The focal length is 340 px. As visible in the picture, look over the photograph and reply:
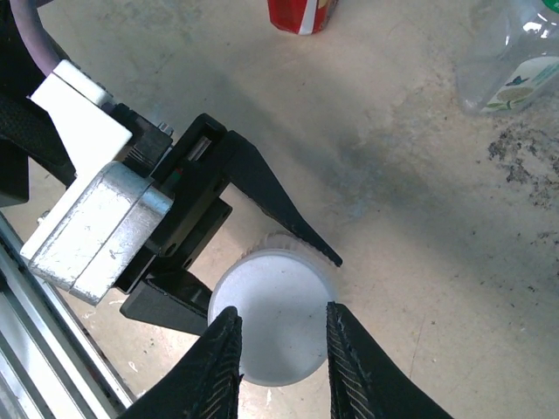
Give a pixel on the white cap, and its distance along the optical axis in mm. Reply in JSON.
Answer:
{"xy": [272, 335], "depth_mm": 103}

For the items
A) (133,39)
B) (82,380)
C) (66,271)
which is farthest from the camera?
(133,39)

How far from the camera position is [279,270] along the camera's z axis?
0.107 metres

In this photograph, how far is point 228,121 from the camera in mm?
344

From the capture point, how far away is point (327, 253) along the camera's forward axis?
0.177 m

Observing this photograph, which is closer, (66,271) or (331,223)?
(66,271)

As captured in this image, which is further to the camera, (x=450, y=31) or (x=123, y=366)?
(x=450, y=31)

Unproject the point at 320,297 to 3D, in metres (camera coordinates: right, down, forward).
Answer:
(0.013, 0.027, 0.105)

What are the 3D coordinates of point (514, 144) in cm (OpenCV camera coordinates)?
(21.2, -5.7, 30.6)

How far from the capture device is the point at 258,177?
167mm

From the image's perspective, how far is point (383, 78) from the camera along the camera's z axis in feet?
1.098

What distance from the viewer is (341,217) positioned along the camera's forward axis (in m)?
0.310

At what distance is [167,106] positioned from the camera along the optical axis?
0.356 m

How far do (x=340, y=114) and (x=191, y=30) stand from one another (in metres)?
0.192

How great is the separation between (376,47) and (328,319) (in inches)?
12.63

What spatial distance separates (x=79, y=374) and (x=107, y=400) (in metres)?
0.035

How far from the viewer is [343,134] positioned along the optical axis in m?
0.327

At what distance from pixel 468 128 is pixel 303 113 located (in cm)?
15.4
